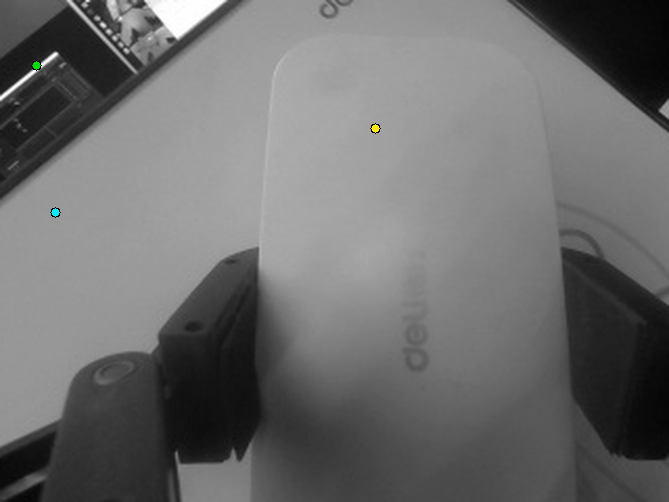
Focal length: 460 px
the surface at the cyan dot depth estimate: 12.9 cm
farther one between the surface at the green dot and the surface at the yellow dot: The surface at the green dot
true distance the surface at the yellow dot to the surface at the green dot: 156.2 cm
